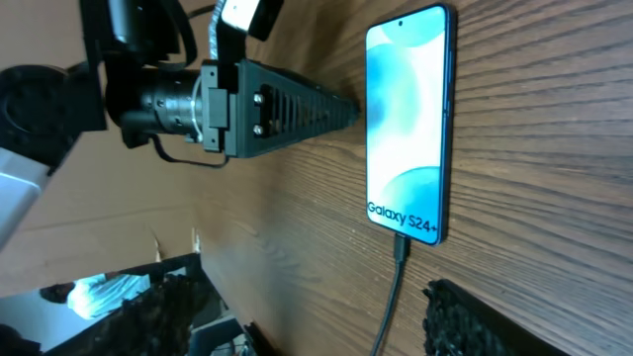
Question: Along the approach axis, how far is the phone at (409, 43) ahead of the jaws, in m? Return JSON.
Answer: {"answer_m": 0.16}

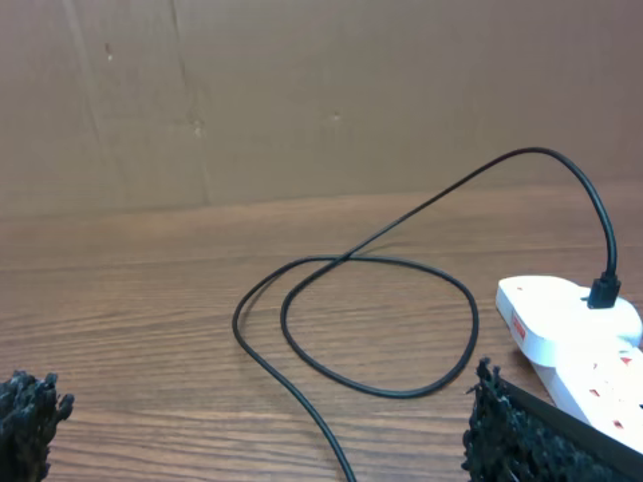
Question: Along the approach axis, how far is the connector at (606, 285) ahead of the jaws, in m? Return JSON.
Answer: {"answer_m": 0.16}

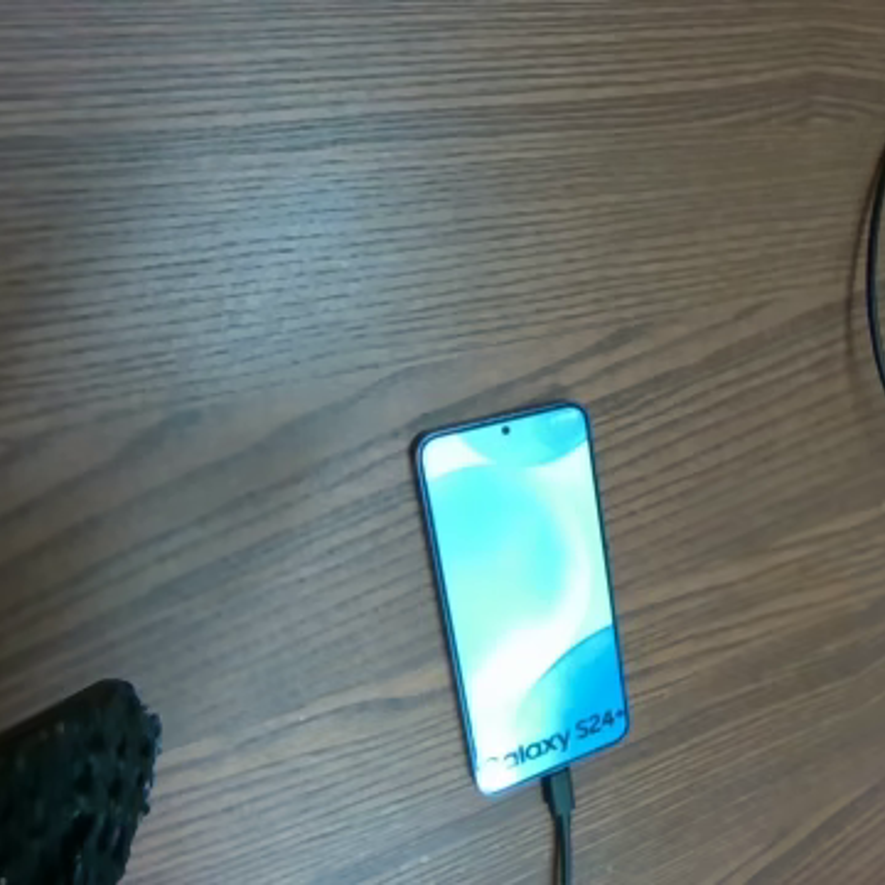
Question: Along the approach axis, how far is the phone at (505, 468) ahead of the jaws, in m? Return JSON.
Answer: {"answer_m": 0.21}

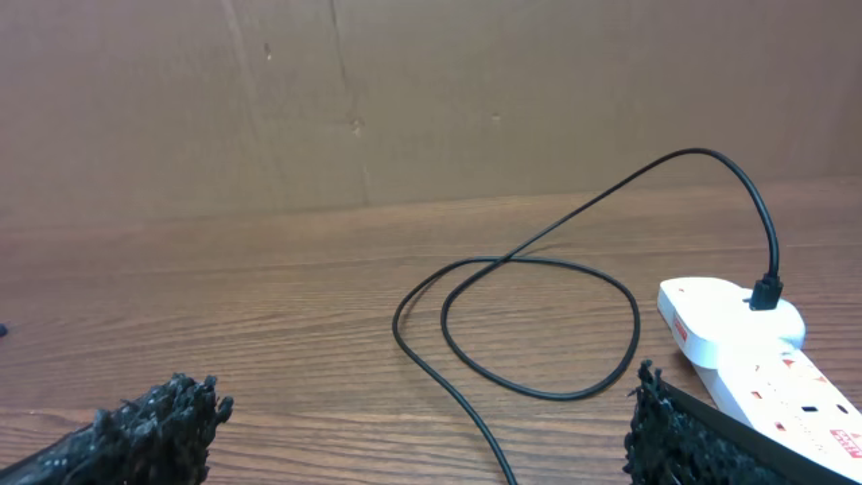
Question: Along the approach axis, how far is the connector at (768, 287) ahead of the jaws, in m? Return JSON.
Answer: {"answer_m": 0.16}

